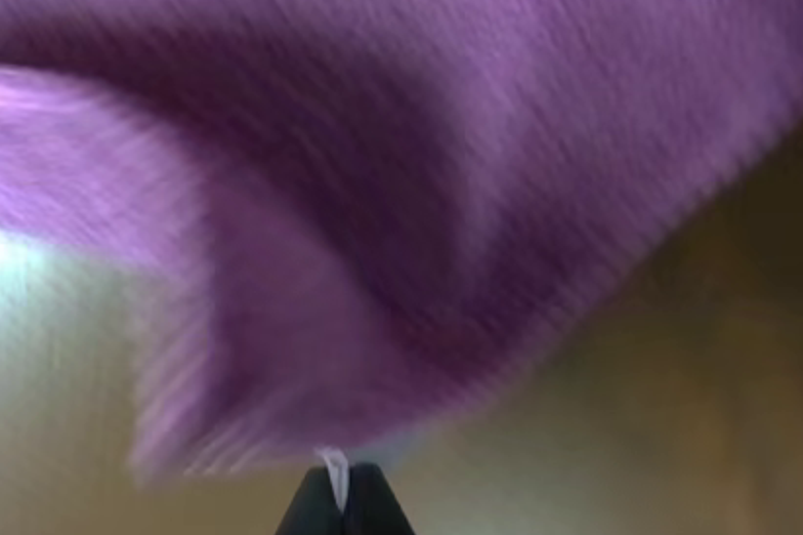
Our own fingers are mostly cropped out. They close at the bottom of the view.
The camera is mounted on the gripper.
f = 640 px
To point right at the fluffy purple cloth at pixel column 385, row 129, I need to shift 0.008 m right and 0.051 m up.
To be level with the fluffy purple cloth at pixel column 385, row 129, the gripper must still advance 0.028 m.
